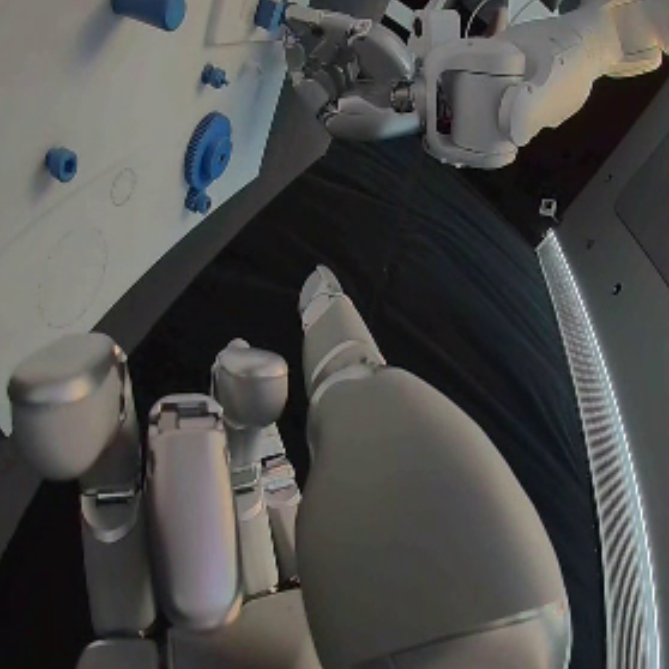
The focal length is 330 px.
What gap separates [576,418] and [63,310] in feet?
6.054

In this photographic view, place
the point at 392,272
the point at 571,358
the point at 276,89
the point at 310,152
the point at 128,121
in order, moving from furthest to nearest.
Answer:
the point at 571,358 > the point at 392,272 > the point at 310,152 > the point at 276,89 > the point at 128,121

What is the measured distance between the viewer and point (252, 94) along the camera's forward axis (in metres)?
0.309

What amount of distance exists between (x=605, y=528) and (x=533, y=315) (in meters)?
1.072

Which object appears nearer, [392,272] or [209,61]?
[209,61]

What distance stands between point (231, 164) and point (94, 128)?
8.25 inches

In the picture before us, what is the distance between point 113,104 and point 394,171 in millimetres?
1780

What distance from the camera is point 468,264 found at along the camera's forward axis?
1.540 metres

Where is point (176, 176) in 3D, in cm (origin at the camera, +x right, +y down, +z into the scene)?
(-13.6, -11.4, 25.5)

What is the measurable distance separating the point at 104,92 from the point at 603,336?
93.00 inches

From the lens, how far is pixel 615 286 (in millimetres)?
1711

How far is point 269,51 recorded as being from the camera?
29.0cm

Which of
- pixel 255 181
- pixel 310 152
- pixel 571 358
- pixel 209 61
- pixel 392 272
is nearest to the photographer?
pixel 209 61

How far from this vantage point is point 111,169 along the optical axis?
0.577 feet

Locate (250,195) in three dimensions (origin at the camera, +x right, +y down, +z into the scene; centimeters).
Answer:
(-12.2, -16.7, 46.0)

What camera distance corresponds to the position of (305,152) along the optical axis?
0.614m

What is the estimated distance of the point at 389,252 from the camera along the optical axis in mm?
1188

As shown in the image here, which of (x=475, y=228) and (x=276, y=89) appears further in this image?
(x=475, y=228)

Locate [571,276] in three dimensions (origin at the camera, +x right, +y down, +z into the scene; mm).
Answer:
(1874, -429, 2191)

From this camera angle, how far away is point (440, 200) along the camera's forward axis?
1.893m

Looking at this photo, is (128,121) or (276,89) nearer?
(128,121)

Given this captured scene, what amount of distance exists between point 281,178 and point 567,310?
230.9 centimetres

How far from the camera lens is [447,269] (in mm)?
1370
